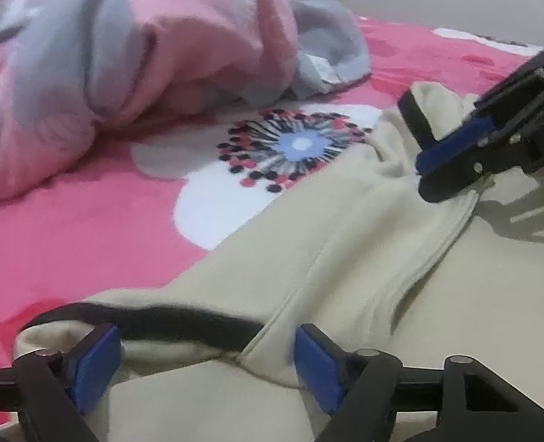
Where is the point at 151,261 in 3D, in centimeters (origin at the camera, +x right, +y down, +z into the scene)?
(-6.3, 2.1, 21.5)

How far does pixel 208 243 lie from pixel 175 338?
84mm

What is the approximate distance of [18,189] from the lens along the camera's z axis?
280 millimetres

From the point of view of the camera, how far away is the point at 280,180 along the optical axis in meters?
0.27

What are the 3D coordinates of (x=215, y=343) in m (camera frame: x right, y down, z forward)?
(-0.019, 0.044, 0.146)

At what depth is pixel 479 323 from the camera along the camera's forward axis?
15.3 centimetres

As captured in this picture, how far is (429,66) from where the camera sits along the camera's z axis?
18.12 inches

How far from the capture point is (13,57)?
0.25 m

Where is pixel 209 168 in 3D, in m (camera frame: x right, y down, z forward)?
(-0.043, -0.036, 0.288)

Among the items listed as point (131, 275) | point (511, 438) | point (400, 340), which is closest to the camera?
point (511, 438)

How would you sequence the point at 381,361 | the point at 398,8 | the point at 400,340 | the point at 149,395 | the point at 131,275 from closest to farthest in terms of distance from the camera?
the point at 381,361 < the point at 149,395 < the point at 400,340 < the point at 131,275 < the point at 398,8

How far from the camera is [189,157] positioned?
0.30m

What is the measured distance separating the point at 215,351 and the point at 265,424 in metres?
0.03

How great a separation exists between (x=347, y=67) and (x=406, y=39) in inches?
9.04

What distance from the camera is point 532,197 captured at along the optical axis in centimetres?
21.7

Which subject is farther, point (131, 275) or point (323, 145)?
point (323, 145)

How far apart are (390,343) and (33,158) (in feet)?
0.87

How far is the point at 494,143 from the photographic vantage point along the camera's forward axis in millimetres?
185

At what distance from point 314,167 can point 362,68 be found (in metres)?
0.21

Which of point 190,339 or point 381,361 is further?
point 190,339

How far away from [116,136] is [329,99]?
190 millimetres

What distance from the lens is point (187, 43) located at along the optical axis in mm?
257

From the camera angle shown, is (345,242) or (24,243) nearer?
(345,242)
